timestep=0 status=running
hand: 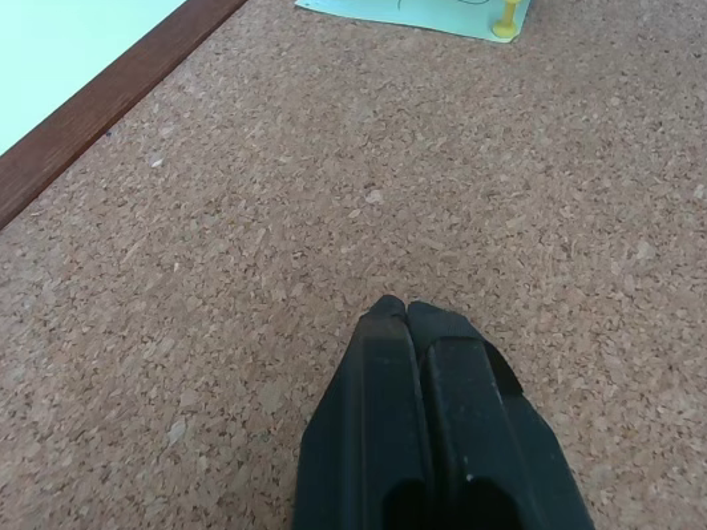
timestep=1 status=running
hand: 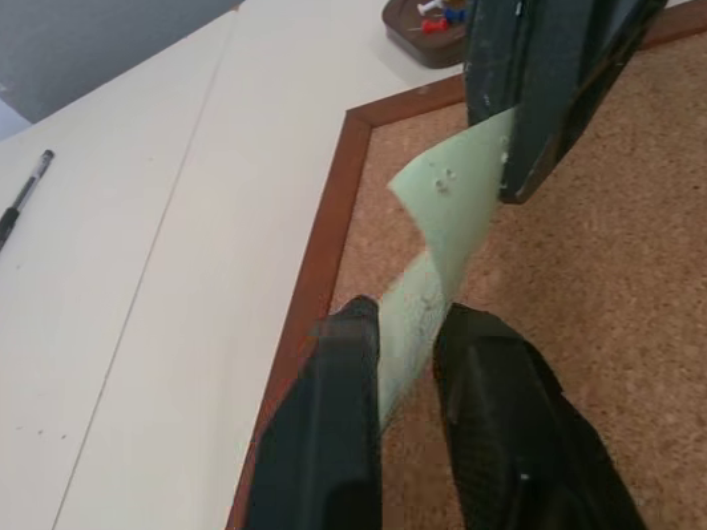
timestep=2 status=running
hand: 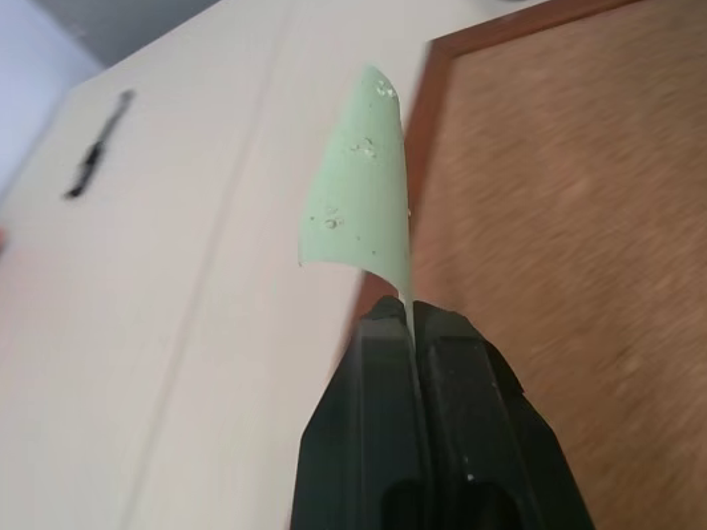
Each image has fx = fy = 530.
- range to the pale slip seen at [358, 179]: 11.1 cm
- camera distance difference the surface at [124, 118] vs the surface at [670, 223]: 34.8 cm
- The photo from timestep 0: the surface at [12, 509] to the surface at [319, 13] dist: 16.1 cm
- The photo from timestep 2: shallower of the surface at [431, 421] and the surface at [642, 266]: the surface at [431, 421]
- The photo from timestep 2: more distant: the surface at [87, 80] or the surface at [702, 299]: the surface at [87, 80]
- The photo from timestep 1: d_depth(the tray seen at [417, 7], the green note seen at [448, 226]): 21.9 cm
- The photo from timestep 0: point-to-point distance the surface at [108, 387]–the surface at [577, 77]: 14.4 cm
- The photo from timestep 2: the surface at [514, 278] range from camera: 17.0 cm
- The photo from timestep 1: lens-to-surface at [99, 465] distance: 21.4 cm
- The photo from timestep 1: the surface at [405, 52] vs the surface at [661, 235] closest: the surface at [661, 235]
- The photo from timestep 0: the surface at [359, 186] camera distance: 12.8 cm
